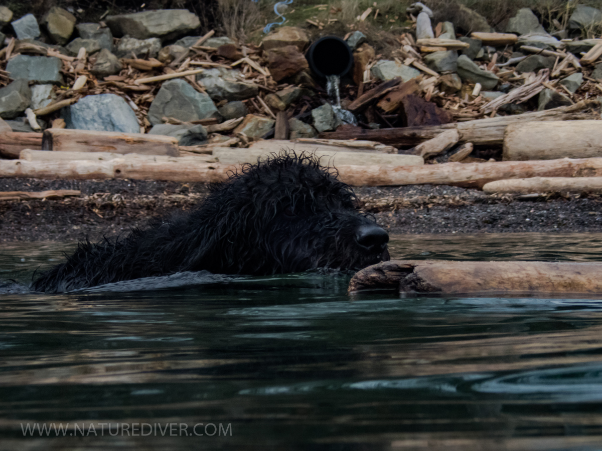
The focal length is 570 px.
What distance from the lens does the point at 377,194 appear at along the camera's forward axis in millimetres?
12875

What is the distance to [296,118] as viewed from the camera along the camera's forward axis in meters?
20.4

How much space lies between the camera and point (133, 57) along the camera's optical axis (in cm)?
2186

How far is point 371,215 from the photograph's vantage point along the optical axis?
17.0 feet

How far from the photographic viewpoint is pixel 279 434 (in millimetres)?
1173

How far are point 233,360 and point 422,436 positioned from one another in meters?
0.83

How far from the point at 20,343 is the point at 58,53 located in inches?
851

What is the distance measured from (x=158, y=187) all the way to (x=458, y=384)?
12.2 m

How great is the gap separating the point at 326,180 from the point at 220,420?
3598 mm

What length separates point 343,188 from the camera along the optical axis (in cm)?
492

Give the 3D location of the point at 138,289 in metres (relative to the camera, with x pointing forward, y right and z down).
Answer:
(4.05, -1.14, 0.45)

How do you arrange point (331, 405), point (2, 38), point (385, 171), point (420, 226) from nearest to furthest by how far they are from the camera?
point (331, 405), point (420, 226), point (385, 171), point (2, 38)

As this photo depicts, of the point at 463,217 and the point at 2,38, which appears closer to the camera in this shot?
the point at 463,217

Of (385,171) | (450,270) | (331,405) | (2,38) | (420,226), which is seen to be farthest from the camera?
(2,38)

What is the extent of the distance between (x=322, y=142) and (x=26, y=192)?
8326 millimetres

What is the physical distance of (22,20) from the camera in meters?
21.7

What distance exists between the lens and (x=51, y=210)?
37.4 ft

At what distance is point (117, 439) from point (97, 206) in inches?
439

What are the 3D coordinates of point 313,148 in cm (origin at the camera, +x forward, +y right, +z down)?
(1622, 36, -217)

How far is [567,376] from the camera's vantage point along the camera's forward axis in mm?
1483

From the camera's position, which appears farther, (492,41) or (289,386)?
(492,41)

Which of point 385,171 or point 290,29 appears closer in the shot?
point 385,171

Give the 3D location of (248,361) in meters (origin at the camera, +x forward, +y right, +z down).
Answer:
(1.81, -0.17, 0.43)
